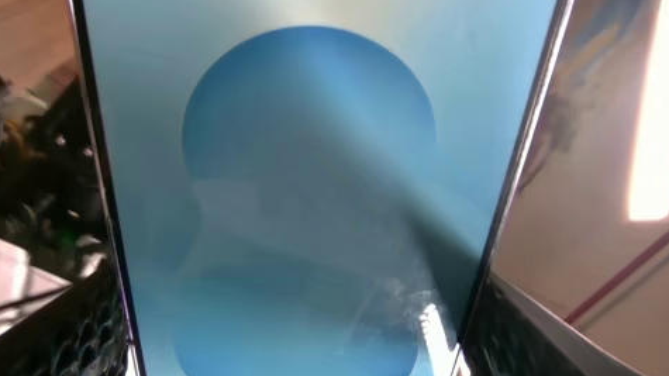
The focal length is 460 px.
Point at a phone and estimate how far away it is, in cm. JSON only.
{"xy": [321, 10], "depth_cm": 6.6}
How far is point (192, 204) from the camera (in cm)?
8.0
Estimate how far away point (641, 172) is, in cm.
231.1
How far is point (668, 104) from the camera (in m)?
2.239
